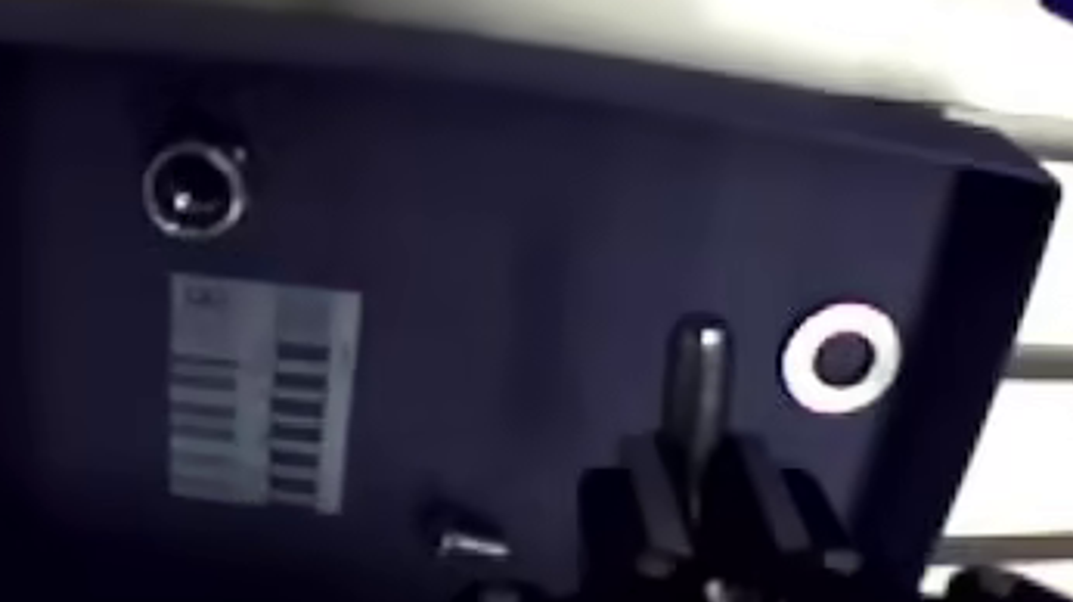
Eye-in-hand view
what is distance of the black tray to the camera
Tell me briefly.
Maybe 21.2 cm.
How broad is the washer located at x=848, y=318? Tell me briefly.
Around 2.4 cm across.
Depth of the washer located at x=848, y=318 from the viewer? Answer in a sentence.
The camera is 22.0 cm from the washer located at x=848, y=318.
